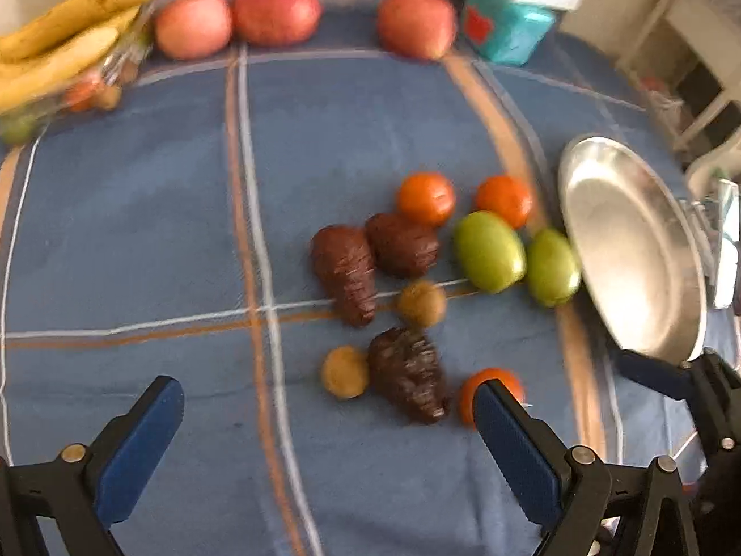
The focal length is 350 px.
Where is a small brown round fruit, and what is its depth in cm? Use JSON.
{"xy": [346, 370], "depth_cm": 16.6}
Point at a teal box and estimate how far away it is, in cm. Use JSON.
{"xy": [503, 29], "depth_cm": 25.2}
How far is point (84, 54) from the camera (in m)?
0.181
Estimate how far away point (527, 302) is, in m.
0.206
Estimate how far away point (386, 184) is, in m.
0.223
